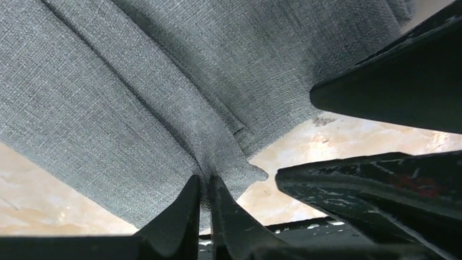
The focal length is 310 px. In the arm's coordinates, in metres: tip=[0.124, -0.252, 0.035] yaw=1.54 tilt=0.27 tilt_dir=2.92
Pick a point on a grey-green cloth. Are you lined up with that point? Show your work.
Grey-green cloth: at (136, 75)
Spot straight below the gripper: (204, 173)
Gap right in the picture ≈ -0.030 m
Gap up in the picture ≈ 0.049 m
Picture right, in the arm's axes = (cos(yaw), sin(yaw)) = (cos(1.54), sin(1.54)) = (0.031, 1.000)
Picture up, in the arm's axes = (-sin(yaw), cos(yaw)) = (-1.000, 0.031)
Move = gap right · picture right + gap up · picture up = -0.030 · (0.031, 1.000) + 0.049 · (-1.000, 0.031) = (-0.050, -0.028) m
Goal = tip + move = (0.124, -0.252) + (-0.050, -0.028) = (0.074, -0.280) m
Length of the move = √((-0.050)² + (-0.028)²) = 0.057 m
Lined up (within 0.02 m)? 0.057 ≥ 0.02, so no
